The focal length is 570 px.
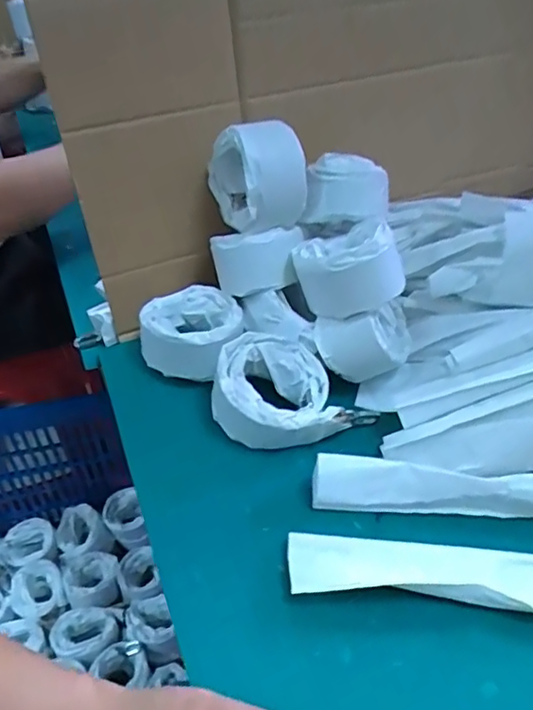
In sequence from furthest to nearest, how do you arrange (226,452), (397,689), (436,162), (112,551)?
(112,551), (436,162), (226,452), (397,689)

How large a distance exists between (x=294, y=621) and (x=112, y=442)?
0.717m

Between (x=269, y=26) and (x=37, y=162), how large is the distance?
0.295m

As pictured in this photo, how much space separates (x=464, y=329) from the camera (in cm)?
51.1

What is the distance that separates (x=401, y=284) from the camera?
0.476m

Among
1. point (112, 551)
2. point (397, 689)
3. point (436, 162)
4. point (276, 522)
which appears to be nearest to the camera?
point (397, 689)

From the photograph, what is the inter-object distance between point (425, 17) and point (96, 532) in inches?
38.41

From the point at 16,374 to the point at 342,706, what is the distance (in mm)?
805

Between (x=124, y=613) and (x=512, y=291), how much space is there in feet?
2.797

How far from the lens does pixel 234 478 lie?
1.568 feet

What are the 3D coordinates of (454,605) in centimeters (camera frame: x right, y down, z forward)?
(12.7, 17.0, 38.4)

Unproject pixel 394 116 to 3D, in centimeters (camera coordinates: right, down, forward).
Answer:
(14.5, -27.1, 64.2)

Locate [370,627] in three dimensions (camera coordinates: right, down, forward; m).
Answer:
(0.070, 0.182, 0.377)

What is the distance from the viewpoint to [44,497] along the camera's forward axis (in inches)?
43.26

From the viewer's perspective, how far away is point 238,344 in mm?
487

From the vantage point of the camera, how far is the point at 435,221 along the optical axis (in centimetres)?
57.7

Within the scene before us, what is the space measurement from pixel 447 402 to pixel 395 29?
372 mm

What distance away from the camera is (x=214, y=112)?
1.673ft

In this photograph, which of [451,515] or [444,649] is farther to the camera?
[451,515]

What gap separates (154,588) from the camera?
39.89 inches

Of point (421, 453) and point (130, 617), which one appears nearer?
point (421, 453)

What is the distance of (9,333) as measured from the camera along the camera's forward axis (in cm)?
89.5
